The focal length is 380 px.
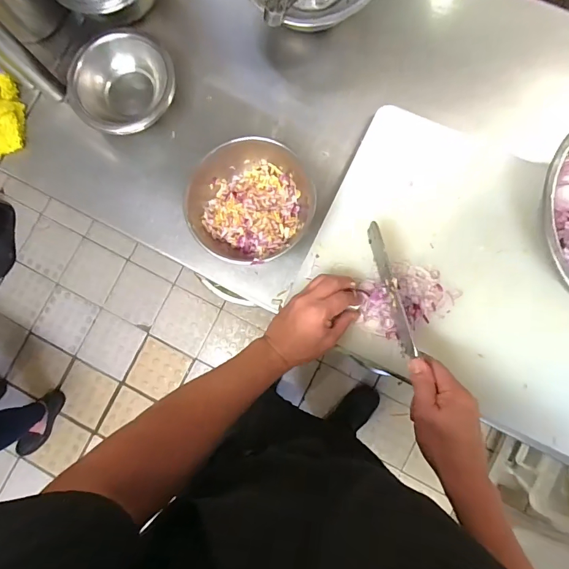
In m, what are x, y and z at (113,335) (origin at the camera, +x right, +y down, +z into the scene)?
(-0.613, 0.181, 1.373)

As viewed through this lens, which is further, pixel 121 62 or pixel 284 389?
pixel 284 389

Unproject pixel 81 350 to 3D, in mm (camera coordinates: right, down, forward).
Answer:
(-732, 237, 1380)

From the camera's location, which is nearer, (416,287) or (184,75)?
(416,287)

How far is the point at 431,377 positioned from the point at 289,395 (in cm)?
96.0

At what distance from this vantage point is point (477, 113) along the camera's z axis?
0.57m

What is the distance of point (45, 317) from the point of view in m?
1.39

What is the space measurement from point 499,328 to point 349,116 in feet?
1.24

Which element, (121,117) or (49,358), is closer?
(121,117)

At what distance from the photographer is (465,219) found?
54.0 centimetres

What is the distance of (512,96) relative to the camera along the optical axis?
0.57 metres

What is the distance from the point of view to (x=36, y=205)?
4.763ft

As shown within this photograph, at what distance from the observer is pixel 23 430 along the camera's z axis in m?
1.17

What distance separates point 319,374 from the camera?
1.34 meters

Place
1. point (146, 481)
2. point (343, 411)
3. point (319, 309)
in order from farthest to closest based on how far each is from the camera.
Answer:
1. point (343, 411)
2. point (319, 309)
3. point (146, 481)

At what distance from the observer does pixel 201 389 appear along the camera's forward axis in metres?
0.41

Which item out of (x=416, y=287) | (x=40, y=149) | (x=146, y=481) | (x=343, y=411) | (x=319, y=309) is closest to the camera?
(x=146, y=481)

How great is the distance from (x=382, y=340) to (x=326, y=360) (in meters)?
0.83

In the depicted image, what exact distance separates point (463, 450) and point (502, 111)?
48.0 cm

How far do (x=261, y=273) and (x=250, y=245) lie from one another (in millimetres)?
47

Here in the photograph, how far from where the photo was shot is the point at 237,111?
59.0cm

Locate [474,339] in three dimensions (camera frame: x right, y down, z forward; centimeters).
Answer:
(25.8, 7.4, 52.1)

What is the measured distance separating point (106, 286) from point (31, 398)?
481 mm
